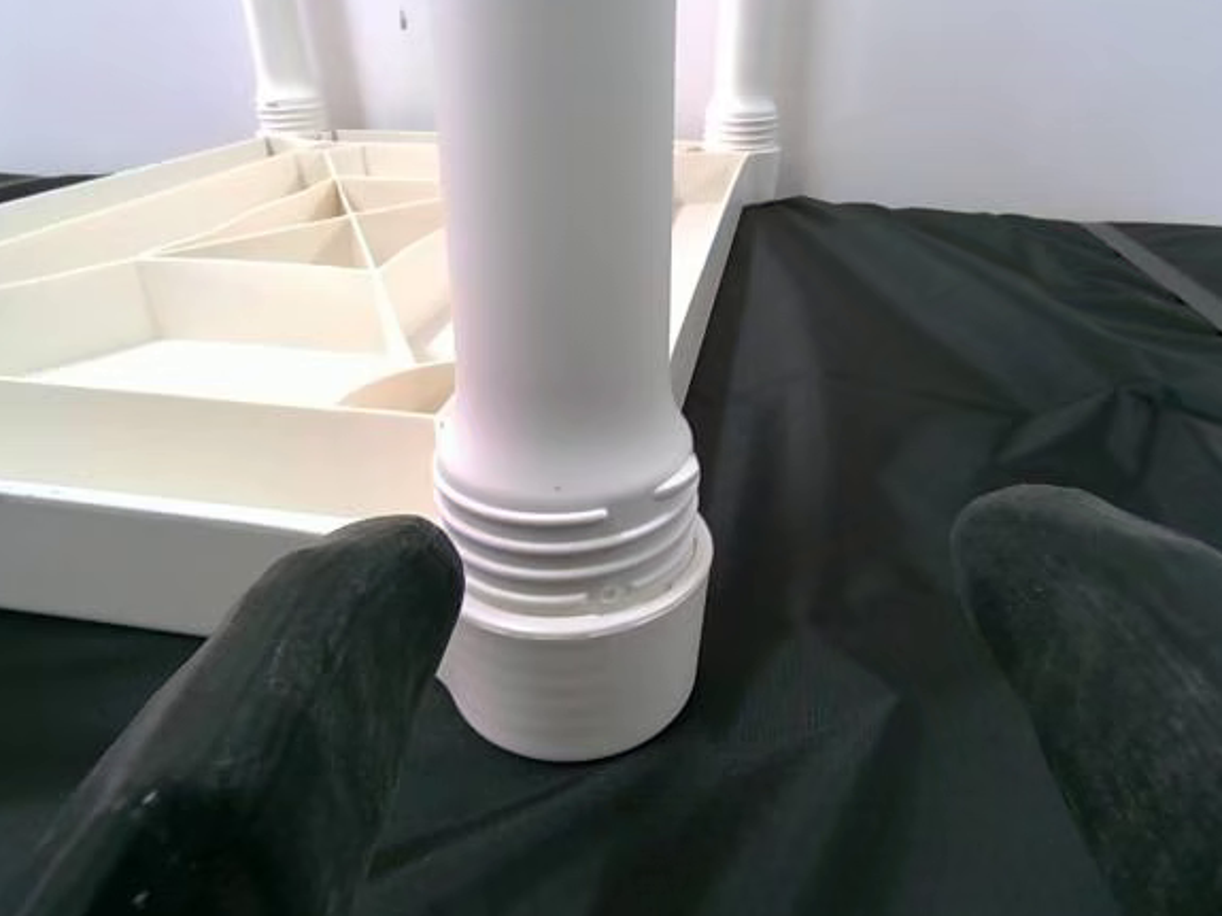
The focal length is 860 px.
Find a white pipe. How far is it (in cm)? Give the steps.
Position in the image: (290, 107)
Opposite edges: (252, 51), (307, 42)
Size in the image = √((307 - 252)² + (51 - 42)²) = 56 px
Real size ≈ 3.7 cm
Depth = focal length × real size / size in the image = 860 × 3.7 / 56 = 56.8 cm
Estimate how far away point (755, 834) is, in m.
0.169
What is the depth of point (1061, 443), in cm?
30.5
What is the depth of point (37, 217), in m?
0.370
